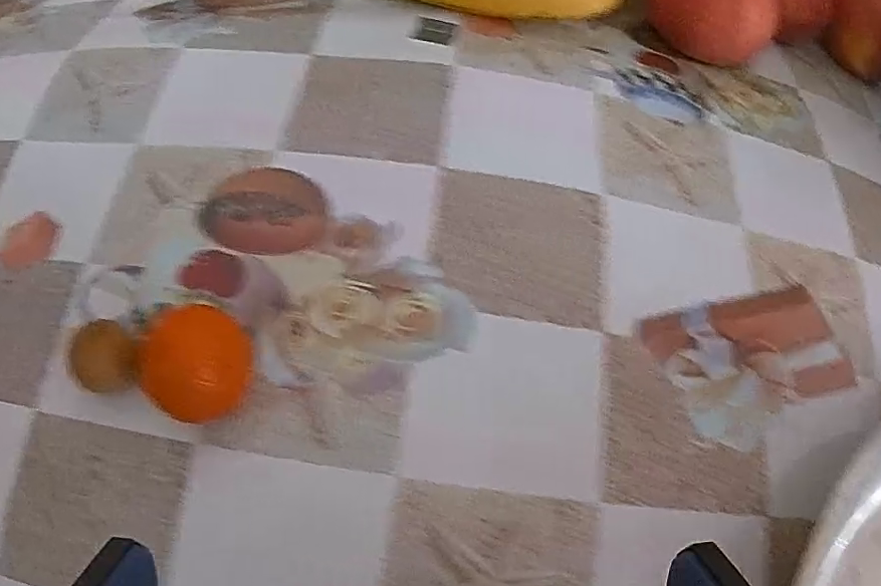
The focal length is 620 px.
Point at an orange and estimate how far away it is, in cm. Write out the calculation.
Location: (192, 350)
Endpoints: (195, 304), (195, 422)
Size in the image = 422 - 304 = 118 px
Actual size ≈ 3.6 cm
Depth = focal length · actual size / size in the image = 620 · 3.6 / 118 = 18.9 cm
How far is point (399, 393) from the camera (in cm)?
20.5
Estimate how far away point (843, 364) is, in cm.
21.3
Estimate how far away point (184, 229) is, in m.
0.227
